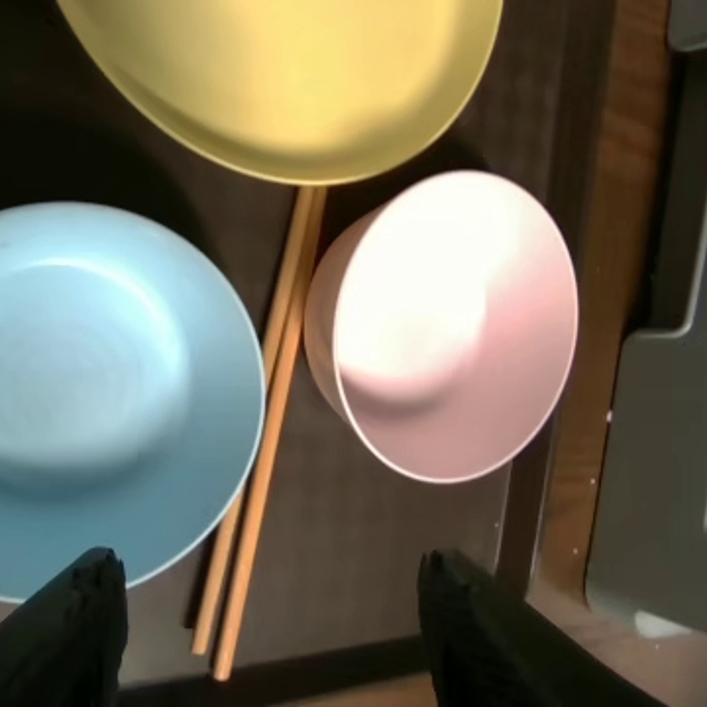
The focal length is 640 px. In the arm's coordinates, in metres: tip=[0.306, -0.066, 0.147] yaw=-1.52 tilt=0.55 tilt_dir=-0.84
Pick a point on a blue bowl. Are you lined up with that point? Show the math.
Blue bowl: pixel (52, 409)
Going straight down, the gripper lands at: (84, 400)
Error right in the image ~ -0.011 m
Error up in the image ~ -0.002 m
Image right, in the arm's axes = (cos(yaw), sin(yaw)) = (cos(-1.52), sin(-1.52)) = (0.051, -0.999)
Image up, in the arm's axes = (-sin(yaw), cos(yaw)) = (0.999, 0.051)
Move = error right * image right + error up * image up = -0.011 * (0.051, -0.999) + (-0.002) * (0.999, 0.051) = (-0.003, 0.011) m
Target = tip + move = (0.306, -0.066) + (-0.003, 0.011) = (0.303, -0.055) m
Length of the move = sqrt((-0.003)**2 + 0.011**2) = 0.011 m
Lined up (within 0.02 m)? 0.011 < 0.02, so yes
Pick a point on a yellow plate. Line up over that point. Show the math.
Yellow plate: pixel (309, 89)
Going straight down, the gripper lands at: (84, 400)
Error right in the image ~ 0.085 m
Error up in the image ~ 0.118 m
Image right, in the arm's axes = (cos(yaw), sin(yaw)) = (cos(-1.52), sin(-1.52)) = (0.051, -0.999)
Image up, in the arm's axes = (-sin(yaw), cos(yaw)) = (0.999, 0.051)
Move = error right * image right + error up * image up = 0.085 * (0.051, -0.999) + 0.118 * (0.999, 0.051) = (0.122, -0.079) m
Target = tip + move = (0.306, -0.066) + (0.122, -0.079) = (0.428, -0.145) m
Length of the move = sqrt(0.122**2 + (-0.079)**2) = 0.145 m
Lined up before the move (within 0.02 m)? 0.145 >= 0.02, so no
